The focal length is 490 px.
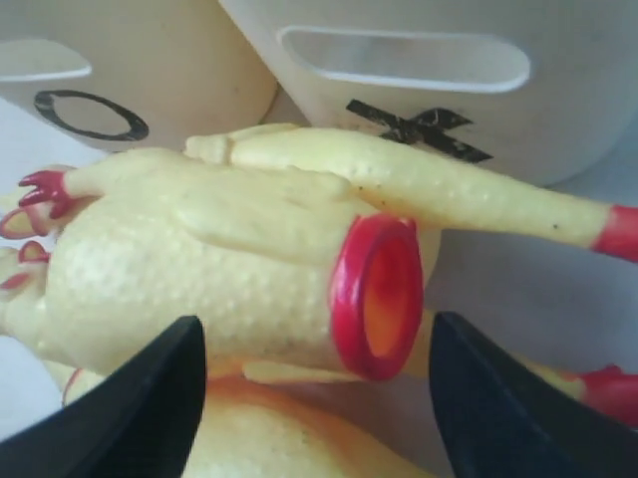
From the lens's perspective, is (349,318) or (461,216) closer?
(349,318)

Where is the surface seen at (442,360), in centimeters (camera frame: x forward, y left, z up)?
(10.9, -2.8, -3.2)

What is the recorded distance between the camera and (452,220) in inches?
6.23

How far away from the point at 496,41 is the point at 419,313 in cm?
8.2

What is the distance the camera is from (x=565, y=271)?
0.222 m

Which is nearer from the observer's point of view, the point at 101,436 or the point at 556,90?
the point at 101,436

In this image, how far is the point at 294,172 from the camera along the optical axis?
15.1 centimetres

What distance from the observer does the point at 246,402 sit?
0.168 meters

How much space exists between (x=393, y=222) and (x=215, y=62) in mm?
145

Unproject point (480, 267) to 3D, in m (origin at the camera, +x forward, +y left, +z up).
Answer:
(0.234, -0.078, -0.023)

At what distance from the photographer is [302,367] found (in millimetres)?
147

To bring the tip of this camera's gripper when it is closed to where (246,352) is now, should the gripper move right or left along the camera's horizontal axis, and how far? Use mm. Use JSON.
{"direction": "left", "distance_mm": 19}

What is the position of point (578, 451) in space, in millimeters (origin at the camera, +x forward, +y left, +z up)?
(62, -33, -29)

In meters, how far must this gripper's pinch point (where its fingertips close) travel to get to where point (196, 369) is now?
0.028

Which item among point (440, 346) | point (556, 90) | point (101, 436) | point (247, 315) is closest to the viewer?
point (101, 436)

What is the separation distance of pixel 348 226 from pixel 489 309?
0.406ft

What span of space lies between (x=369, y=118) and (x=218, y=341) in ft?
0.374

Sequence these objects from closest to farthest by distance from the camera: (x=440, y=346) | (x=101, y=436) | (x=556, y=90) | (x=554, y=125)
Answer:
(x=101, y=436) → (x=440, y=346) → (x=556, y=90) → (x=554, y=125)

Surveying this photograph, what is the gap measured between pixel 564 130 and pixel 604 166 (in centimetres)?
6.6

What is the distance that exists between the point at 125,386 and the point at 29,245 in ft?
0.828

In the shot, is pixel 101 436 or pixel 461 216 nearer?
pixel 101 436

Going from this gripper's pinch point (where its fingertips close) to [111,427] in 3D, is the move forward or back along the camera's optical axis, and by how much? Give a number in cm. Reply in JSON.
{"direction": "back", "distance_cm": 4.8}

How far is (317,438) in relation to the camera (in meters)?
0.152

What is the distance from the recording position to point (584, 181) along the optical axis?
0.233m

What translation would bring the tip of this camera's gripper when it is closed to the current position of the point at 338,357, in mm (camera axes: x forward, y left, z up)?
(12, -6, -5)

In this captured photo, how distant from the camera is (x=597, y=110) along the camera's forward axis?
173 mm

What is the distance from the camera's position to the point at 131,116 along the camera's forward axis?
10.14 inches
